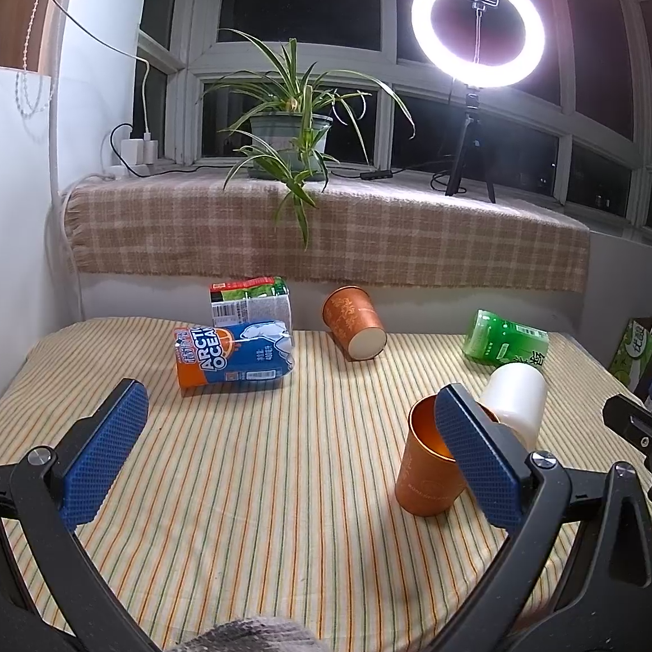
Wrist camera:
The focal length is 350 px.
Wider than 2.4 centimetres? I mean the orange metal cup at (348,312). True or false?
True

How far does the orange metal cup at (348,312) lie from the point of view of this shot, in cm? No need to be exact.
Roughly 42 centimetres

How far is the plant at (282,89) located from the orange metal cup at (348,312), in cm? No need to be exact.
Roughly 39 centimetres

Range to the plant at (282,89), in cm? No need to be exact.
Roughly 53 centimetres

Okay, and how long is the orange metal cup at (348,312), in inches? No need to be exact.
Roughly 4 inches

